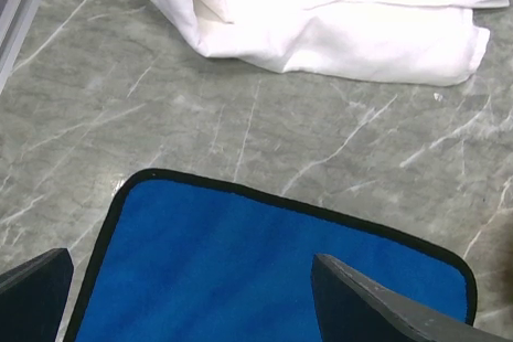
Prompt: If the image were rotated a full 360 degrees, which side would the white cloth @ (366, 11) be on, right or left?
A: right
B: left
Response: A: right

Prompt: Left or right: which direction should I push the white cloth @ (366, 11) to close its gap with the photo's centre line?
A: left
B: right
Response: A: left

